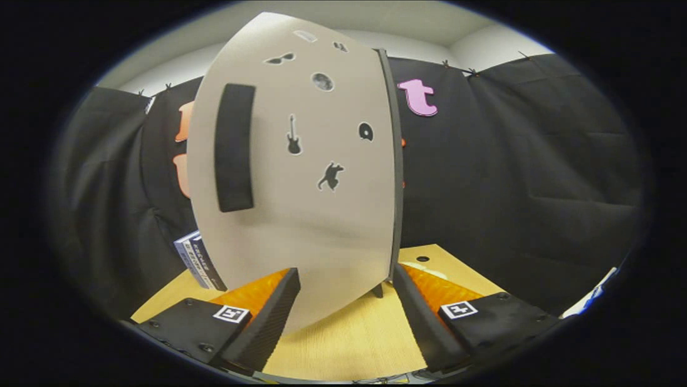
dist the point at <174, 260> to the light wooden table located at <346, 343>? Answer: 1.075 meters.
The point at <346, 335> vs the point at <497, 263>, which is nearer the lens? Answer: The point at <346, 335>.
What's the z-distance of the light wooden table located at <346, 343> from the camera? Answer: 0.354 meters.
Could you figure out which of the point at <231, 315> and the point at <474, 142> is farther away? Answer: The point at <474, 142>.
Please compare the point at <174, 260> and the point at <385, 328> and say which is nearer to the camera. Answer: The point at <385, 328>.
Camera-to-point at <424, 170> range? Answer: 0.910 meters.
